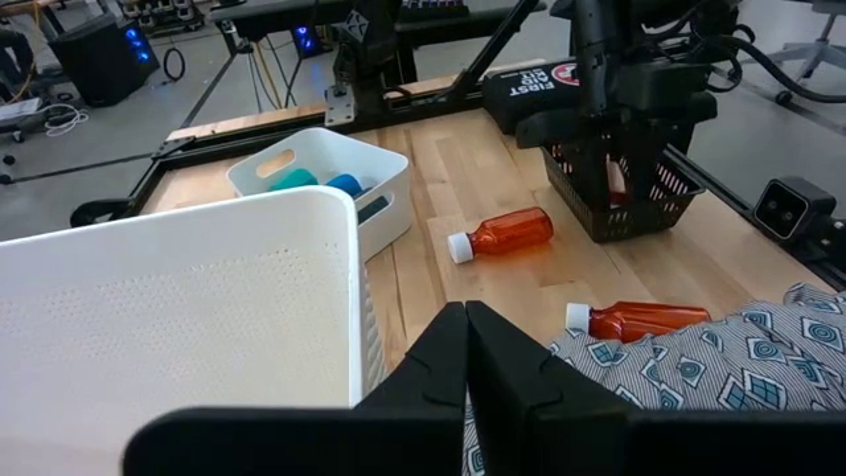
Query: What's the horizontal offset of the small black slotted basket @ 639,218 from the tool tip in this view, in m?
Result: 0.199 m right
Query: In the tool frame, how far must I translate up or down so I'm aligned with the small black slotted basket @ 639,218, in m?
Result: 0.067 m down
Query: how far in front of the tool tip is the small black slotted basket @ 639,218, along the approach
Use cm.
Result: 30.9 cm
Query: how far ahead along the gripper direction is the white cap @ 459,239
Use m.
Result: 0.312 m
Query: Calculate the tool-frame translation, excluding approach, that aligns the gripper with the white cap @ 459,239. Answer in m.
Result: 0.022 m right, then 0.091 m down
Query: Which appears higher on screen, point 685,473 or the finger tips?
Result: the finger tips
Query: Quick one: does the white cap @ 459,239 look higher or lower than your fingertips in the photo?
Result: higher
